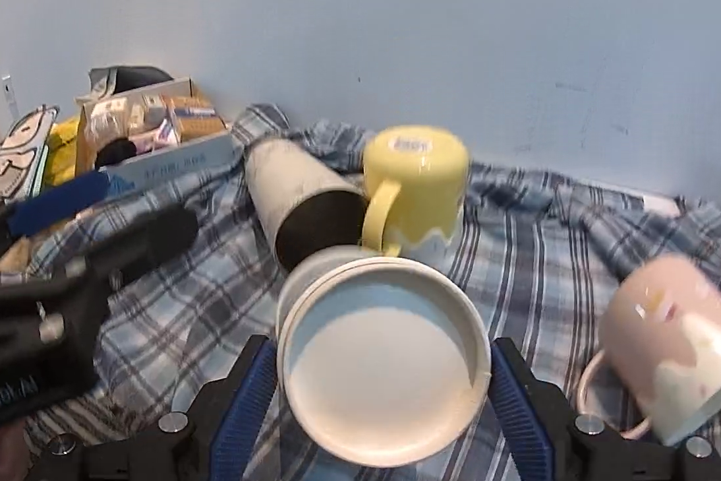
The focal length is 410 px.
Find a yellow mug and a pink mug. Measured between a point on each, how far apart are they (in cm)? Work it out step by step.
Yellow mug: at (416, 167), depth ≈ 28.8 cm
Pink mug: at (673, 338), depth ≈ 16.3 cm
Offset across the image ≈ 16.1 cm
Depth offset = 28.8 - 16.3 = 12.5 cm
Straight-line distance = √(offset across the image² + depth offset²) = √(16.1² + 12.5²) = 20.4 cm
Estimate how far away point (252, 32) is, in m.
0.485
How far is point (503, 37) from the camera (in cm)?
39.5
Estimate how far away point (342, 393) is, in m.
0.110
